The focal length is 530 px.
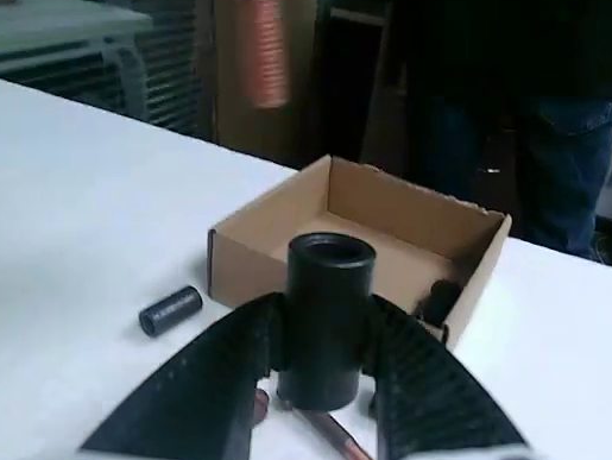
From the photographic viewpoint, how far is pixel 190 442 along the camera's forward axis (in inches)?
3.38

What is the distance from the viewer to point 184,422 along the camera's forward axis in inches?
3.58

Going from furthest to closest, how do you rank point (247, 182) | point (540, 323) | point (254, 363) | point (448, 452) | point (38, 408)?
point (247, 182)
point (540, 323)
point (38, 408)
point (254, 363)
point (448, 452)

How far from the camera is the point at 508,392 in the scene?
30.0 cm

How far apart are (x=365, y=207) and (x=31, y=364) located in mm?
267

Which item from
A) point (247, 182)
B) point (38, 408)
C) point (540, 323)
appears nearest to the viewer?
point (38, 408)

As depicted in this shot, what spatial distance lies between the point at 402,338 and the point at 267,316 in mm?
32

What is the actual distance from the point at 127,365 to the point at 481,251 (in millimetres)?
271

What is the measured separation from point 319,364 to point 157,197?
0.338 m

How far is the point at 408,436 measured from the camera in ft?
0.278

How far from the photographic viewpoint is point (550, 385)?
0.308 m

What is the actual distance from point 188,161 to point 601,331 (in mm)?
370

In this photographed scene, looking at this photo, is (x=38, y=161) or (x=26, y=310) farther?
(x=38, y=161)

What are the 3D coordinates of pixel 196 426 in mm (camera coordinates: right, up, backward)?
(-18, -32, -90)

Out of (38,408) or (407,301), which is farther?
(407,301)

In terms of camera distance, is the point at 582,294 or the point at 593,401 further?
the point at 582,294

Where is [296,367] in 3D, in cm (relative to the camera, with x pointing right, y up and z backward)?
(-0.2, -3.4, -13.1)

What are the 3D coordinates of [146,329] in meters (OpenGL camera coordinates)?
(-0.088, -0.055, -0.304)

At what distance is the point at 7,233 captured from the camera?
1.218 feet

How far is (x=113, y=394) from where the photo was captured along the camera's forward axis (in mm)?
269

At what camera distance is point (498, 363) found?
1.052 ft

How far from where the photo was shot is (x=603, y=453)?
27.0 cm

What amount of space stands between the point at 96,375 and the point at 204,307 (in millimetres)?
76
